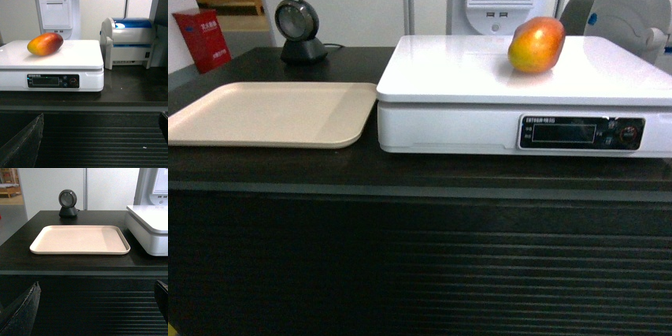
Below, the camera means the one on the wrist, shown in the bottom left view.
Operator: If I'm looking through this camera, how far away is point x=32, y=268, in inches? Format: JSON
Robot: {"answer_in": 14.5}
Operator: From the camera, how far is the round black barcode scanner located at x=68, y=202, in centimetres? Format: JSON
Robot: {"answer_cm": 71.5}
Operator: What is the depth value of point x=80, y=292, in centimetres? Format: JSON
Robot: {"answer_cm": 39.9}
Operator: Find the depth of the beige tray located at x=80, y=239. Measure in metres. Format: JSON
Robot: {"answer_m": 0.498}
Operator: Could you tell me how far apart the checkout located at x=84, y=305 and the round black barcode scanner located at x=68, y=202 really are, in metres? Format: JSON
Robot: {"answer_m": 0.511}
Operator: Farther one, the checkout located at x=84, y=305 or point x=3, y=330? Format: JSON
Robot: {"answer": "checkout located at x=84, y=305"}
